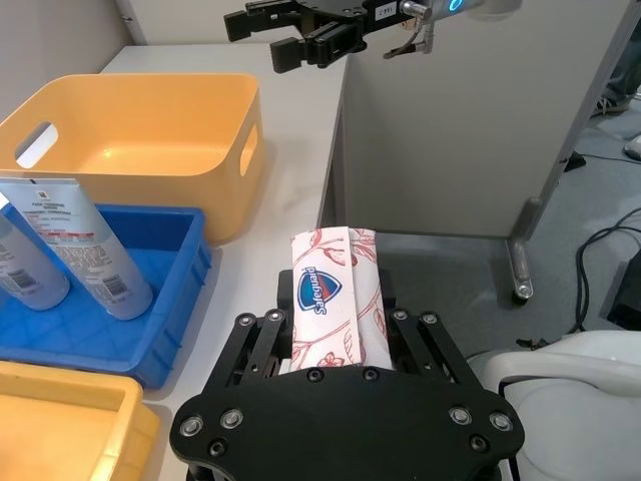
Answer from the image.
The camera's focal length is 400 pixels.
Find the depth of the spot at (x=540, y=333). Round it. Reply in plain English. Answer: The range from the camera to the spot at (x=540, y=333) is 111 cm.
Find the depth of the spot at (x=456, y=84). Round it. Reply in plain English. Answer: The range from the camera to the spot at (x=456, y=84) is 87 cm.
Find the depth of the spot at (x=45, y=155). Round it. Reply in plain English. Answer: The range from the camera to the spot at (x=45, y=155) is 47 cm.
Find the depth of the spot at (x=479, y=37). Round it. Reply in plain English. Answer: The range from the camera to the spot at (x=479, y=37) is 79 cm.
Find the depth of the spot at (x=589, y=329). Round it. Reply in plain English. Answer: The range from the camera to the spot at (x=589, y=329) is 111 cm.
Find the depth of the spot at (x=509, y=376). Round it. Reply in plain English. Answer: The range from the camera to the spot at (x=509, y=376) is 71 cm.
